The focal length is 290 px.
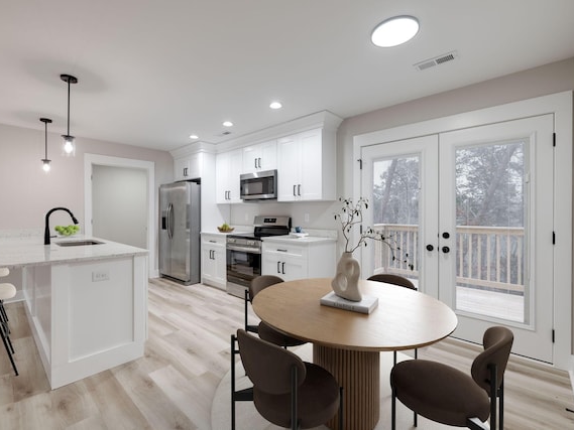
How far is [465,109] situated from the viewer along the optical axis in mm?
2833

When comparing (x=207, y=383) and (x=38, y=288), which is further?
(x=38, y=288)

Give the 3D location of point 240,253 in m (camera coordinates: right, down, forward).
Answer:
(-0.70, 0.57, 4.26)

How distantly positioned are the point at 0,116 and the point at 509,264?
19.5 ft

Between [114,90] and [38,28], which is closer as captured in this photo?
[38,28]

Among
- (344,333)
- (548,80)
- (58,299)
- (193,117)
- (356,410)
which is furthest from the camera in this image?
(193,117)

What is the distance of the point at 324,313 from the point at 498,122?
2443 mm

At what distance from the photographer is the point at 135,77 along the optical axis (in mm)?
2555

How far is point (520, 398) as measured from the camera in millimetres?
1993

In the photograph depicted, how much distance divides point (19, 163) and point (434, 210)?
5.47 m

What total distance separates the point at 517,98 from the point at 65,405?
4188mm

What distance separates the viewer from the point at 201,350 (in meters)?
2.57

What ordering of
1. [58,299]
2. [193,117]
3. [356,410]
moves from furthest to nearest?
[193,117] > [58,299] > [356,410]

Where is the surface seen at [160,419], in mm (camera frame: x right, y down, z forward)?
(-776, 1256, 1736)

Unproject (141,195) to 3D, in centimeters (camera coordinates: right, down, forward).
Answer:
(-346, -45, 670)

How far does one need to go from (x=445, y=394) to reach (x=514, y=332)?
72.9 inches

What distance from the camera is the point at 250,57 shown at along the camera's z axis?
2.28 m

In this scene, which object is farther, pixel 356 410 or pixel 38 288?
pixel 38 288

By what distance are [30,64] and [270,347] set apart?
296 centimetres

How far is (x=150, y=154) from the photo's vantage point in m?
5.36

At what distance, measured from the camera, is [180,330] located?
2980 millimetres

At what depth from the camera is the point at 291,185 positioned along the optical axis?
3981mm

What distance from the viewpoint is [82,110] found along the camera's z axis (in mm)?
3342
